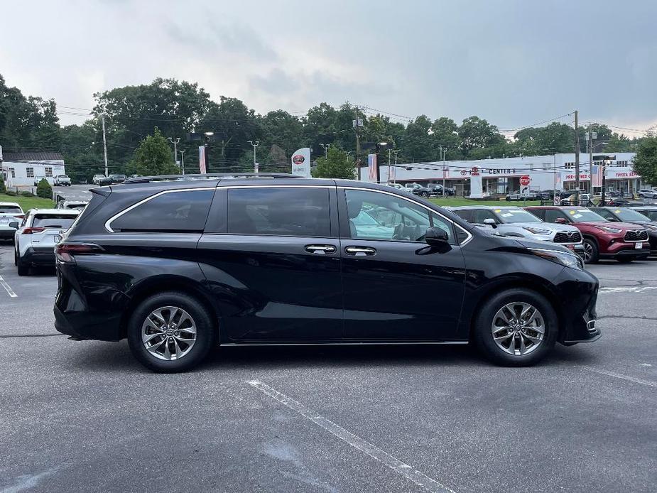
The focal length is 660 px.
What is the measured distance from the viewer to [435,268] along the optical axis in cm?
629

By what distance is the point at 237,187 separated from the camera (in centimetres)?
644

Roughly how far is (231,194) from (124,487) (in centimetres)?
326

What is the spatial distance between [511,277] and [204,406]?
10.2 ft

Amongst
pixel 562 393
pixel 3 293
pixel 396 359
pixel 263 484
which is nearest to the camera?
pixel 263 484

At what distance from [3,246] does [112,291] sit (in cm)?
2229

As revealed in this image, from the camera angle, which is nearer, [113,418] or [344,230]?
[113,418]

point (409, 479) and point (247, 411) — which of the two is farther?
point (247, 411)

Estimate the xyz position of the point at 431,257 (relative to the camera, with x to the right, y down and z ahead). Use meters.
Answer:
(0.98, 0.10, 6.32)

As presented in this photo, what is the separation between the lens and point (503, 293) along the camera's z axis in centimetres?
638

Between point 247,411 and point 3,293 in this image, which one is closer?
point 247,411

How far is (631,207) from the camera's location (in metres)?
25.5

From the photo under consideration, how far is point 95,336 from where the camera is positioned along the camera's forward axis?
618cm

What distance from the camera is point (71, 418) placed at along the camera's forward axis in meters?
4.96

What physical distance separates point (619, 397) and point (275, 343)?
3016 mm

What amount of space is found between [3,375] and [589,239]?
15934 millimetres

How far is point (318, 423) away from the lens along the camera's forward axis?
15.8 feet

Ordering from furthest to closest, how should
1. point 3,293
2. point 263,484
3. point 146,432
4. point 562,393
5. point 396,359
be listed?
point 3,293, point 396,359, point 562,393, point 146,432, point 263,484

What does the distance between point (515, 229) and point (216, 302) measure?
41.3ft

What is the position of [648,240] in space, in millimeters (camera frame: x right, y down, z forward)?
(8577, -162, 17781)

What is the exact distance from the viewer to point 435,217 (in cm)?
649

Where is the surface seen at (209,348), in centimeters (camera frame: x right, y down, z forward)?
(-112, 95, 621)

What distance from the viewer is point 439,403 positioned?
5273mm
